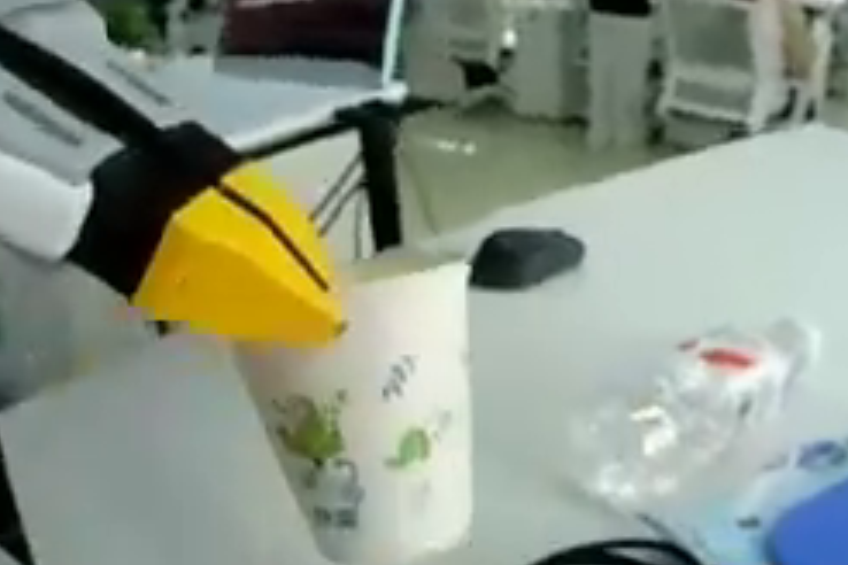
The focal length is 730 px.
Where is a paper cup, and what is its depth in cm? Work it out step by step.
Pixel: (363, 415)
Edge pixels: (261, 413), (468, 408)
Size in pixels = sqrt((468 - 261)^2 + (413 - 408)^2) = 207 px
Real size ≈ 5.7 cm
Distance from the camera = focal length * real size / size in pixels = 730 * 5.7 / 207 = 20.1 cm
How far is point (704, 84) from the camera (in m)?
2.744
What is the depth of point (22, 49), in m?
0.147
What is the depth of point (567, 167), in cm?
342.3
